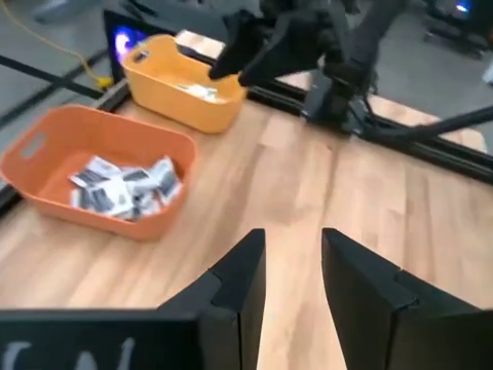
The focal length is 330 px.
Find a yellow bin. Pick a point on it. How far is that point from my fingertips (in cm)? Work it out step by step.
Where the fingertips would meet: pixel (296, 246), depth: about 11.0 cm
Yellow bin: pixel (158, 61), depth: about 63.9 cm
Ahead = object depth - fingertip depth = 63.9 - 11.0 = 52.9 cm
Right of the fingertips: about -21.6 cm
Down from the fingertips: about -26.4 cm
Straight-line distance = sqrt(ahead^2 + right^2 + down^2) = sqrt(52.9^2 + (-21.6)^2 + (-26.4)^2) = 62.9 cm
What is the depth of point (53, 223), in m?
0.418
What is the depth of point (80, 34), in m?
2.214
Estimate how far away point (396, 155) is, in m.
0.659
